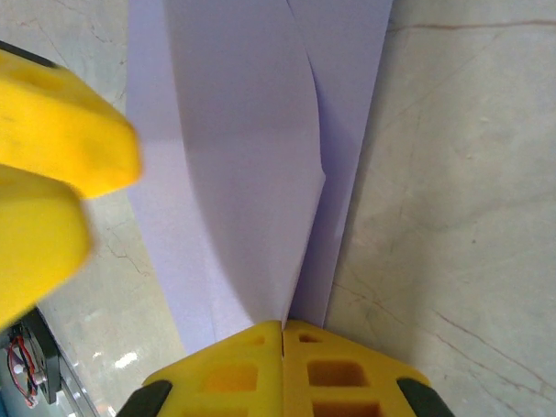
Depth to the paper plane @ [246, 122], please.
8.6 cm from the camera.

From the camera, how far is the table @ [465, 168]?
Looks like 5.7 cm.

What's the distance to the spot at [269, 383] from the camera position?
Maybe 6.3 cm.

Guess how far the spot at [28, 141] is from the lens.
The depth is 8.6 cm.

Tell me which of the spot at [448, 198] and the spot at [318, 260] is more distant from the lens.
the spot at [318, 260]

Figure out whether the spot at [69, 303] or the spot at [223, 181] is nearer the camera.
The spot at [223, 181], I think.

